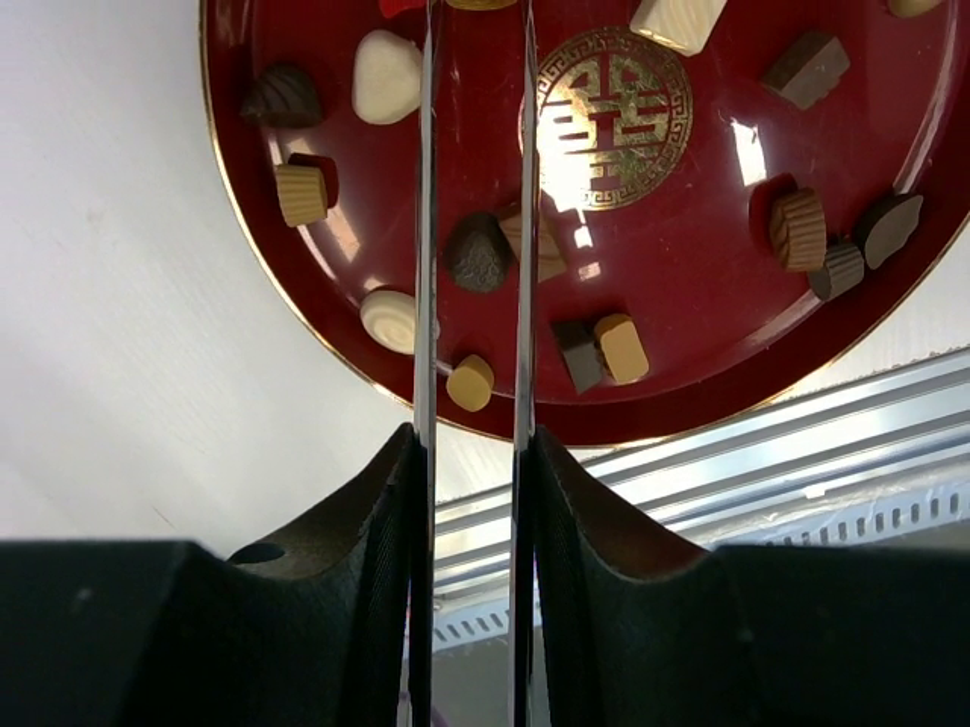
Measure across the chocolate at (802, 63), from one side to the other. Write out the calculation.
Physical span ≈ 2.2 cm
Edge pixels: (788, 49), (829, 89)
Span in pixels = √((829 - 788)² + (89 - 49)²) = 57 px
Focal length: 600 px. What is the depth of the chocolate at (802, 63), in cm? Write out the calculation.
Depth = focal length · physical span / span in pixels = 600 · 2.2 / 57 = 23.2 cm
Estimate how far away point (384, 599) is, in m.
0.078
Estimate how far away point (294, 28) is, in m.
0.219
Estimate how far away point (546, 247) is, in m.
0.252
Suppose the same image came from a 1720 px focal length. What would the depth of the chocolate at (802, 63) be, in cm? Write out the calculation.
Depth = focal length · physical span / span in pixels = 1720 · 2.2 / 57 = 66.4 cm
